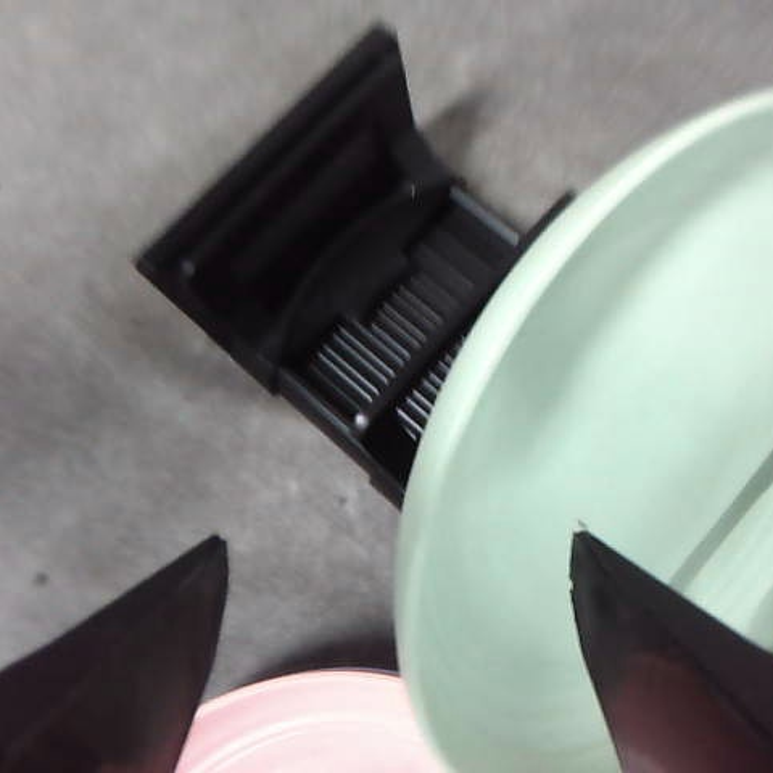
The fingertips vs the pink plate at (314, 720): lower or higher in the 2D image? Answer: Higher
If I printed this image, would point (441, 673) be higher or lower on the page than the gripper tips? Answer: Lower
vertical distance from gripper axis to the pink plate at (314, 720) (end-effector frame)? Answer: 12.6 cm down
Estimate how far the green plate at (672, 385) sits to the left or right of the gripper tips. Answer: 7.7 cm right
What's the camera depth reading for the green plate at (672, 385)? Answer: Around 20.6 cm
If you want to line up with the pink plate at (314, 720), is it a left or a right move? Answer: Left
